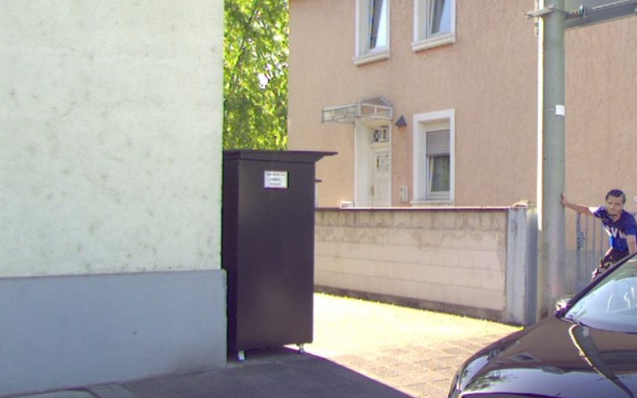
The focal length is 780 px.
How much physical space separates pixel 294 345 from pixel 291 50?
46.1 ft

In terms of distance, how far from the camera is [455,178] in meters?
15.7

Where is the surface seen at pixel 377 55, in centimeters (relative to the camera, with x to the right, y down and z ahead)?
(139, -316, 1792)

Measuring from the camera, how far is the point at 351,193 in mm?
18892

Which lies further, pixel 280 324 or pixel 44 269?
pixel 280 324

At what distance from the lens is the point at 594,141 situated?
12.8 meters

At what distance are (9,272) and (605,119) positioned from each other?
382 inches

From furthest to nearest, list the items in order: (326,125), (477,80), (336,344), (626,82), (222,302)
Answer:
(326,125) → (477,80) → (626,82) → (336,344) → (222,302)

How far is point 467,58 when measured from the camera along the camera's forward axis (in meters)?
15.5

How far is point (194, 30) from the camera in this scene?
23.9ft

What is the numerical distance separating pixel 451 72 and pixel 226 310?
988 centimetres

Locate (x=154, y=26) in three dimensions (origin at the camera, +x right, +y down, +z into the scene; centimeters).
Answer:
(-141, -145, 710)

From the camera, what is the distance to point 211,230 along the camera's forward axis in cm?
734

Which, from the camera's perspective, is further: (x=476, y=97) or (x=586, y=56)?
(x=476, y=97)

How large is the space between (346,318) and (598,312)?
5843 millimetres

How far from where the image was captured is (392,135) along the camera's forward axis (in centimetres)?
1752

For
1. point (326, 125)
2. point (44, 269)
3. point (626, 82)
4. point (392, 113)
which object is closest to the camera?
point (44, 269)

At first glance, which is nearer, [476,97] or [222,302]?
[222,302]

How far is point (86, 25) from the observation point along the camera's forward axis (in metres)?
6.78

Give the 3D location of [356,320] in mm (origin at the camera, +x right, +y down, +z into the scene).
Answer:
(496, 1491, 9905)

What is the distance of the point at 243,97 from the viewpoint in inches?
1125

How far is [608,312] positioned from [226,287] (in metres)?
3.89

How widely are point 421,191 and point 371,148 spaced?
2.32 metres
